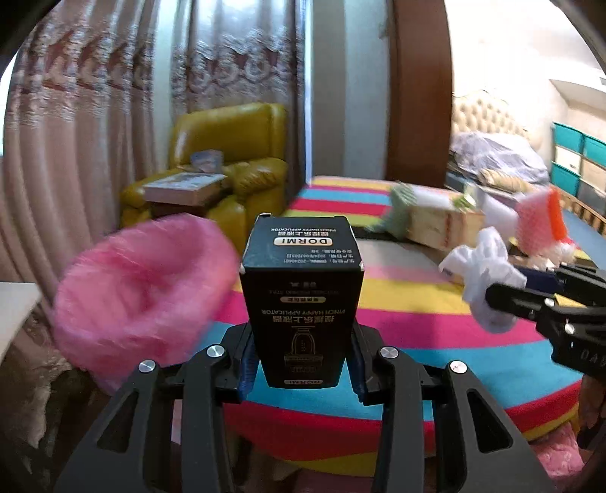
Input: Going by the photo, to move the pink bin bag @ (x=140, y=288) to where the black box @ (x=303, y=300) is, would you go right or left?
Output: Right
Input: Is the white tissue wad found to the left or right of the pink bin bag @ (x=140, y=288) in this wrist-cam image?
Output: Right
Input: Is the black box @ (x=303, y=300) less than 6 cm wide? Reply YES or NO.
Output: YES
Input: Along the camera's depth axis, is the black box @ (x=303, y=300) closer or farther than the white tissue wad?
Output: Closer
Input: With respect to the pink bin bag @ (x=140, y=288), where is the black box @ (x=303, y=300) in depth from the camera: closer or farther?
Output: Closer
